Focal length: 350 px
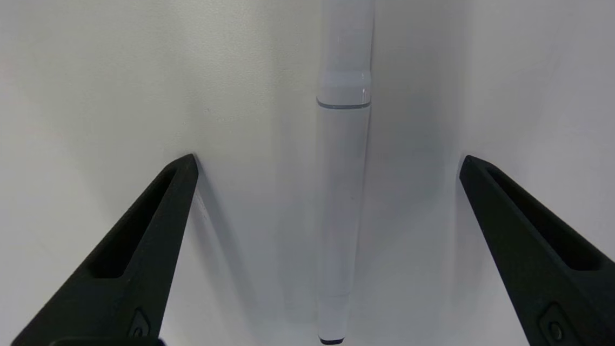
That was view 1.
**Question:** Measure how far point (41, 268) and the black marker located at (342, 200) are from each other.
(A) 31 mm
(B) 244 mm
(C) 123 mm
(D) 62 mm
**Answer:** C

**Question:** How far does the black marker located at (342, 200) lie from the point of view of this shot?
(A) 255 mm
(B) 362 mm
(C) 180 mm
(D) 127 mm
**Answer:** D

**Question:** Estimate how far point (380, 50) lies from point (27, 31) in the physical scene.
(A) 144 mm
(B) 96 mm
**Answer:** B

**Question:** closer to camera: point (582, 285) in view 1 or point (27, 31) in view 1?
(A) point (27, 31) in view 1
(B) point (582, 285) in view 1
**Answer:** B

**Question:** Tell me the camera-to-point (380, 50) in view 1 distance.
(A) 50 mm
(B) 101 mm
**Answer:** B

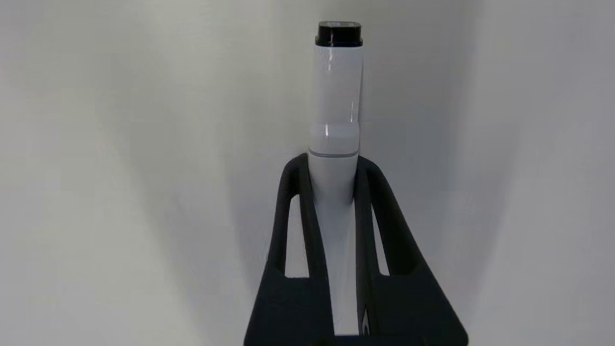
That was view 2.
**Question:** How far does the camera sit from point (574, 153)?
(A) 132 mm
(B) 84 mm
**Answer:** A

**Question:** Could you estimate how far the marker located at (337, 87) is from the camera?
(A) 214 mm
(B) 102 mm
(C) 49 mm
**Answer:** B

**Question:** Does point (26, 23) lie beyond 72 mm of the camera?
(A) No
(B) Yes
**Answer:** B

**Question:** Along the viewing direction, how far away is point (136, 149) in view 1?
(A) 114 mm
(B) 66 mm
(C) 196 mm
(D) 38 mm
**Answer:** A

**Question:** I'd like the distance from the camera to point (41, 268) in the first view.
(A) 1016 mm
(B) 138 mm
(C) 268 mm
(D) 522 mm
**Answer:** B

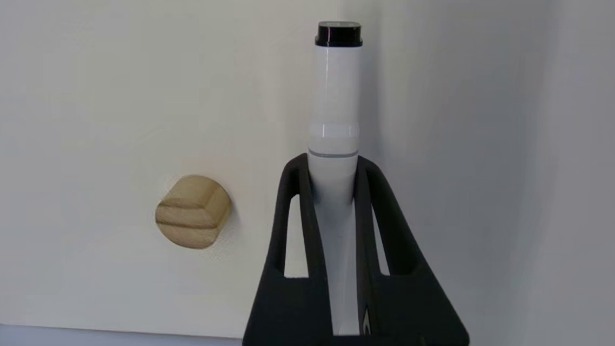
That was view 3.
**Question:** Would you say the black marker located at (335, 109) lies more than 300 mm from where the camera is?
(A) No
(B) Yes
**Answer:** A

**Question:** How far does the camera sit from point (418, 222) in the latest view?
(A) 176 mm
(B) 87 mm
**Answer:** A

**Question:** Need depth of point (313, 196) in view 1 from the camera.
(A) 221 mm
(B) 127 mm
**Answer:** B

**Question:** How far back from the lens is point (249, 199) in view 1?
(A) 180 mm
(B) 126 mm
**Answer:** B

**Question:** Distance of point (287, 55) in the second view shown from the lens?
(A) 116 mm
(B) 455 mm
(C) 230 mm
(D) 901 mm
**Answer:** A

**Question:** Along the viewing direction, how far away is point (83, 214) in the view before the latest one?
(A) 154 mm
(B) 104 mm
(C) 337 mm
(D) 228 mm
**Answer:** A

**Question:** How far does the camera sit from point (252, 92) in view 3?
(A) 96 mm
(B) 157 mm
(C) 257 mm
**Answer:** B

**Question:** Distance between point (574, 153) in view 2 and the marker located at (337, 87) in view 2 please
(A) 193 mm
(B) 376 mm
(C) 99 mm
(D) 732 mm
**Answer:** C

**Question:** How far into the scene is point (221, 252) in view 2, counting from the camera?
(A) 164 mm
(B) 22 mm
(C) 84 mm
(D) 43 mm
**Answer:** A

